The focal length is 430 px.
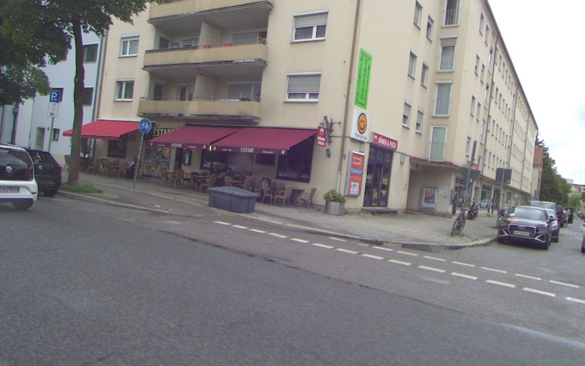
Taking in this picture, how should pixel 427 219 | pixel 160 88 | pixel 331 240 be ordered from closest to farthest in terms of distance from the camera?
1. pixel 331 240
2. pixel 427 219
3. pixel 160 88

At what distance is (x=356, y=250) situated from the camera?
10274mm

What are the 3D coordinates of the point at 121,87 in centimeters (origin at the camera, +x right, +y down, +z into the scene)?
(-1100, -601, 2891)

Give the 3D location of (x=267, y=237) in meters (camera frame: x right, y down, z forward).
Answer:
(-0.60, 1.32, 10.97)

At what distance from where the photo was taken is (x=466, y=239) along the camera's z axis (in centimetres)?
1505

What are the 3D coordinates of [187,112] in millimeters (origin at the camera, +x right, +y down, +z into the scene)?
(-5643, -3667, 23788)

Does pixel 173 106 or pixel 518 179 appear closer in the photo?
pixel 173 106

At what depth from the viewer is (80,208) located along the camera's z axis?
1271 centimetres

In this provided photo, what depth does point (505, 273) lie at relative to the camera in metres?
9.05

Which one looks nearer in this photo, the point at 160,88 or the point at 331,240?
the point at 331,240

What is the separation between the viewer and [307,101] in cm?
1975

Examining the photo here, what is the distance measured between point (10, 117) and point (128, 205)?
29.8 metres

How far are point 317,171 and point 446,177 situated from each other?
10.4m

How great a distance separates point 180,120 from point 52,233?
17.1 metres

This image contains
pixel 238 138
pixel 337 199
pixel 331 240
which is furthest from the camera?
pixel 238 138

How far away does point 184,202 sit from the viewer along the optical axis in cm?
1590

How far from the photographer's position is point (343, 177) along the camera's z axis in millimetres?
18250

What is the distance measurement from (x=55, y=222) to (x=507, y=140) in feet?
143

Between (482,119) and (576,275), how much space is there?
23.6 m

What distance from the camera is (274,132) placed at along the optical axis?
19782mm

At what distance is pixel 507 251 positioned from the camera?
43.5ft

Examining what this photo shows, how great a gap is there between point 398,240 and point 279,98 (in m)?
10.3

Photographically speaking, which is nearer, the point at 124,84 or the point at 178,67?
the point at 178,67
